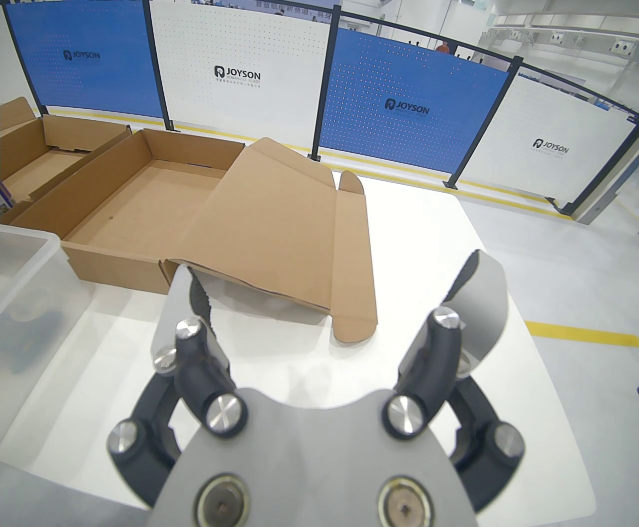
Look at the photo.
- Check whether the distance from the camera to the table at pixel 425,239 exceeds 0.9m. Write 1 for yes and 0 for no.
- 0
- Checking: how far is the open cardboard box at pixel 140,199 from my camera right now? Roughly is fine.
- Maybe 0.4m.
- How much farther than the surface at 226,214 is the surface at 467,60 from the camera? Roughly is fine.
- It's 1.4m deeper.
